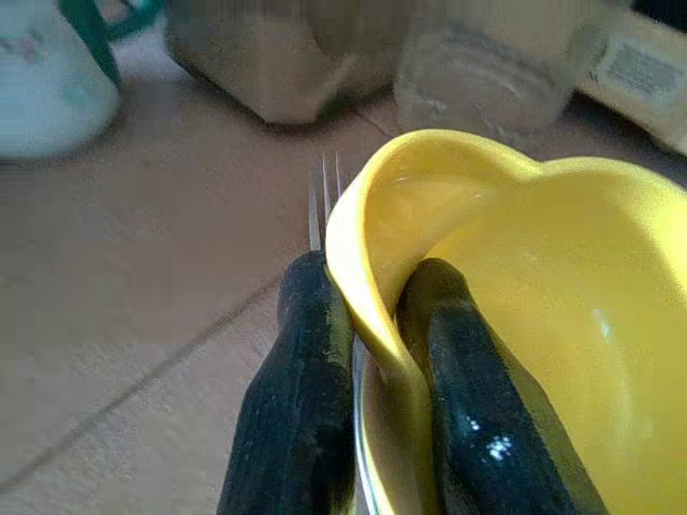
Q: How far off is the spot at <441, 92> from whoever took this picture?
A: Approx. 0.222 m
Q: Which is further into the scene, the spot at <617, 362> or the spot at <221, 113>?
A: The spot at <221, 113>
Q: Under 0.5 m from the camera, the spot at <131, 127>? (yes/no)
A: Yes
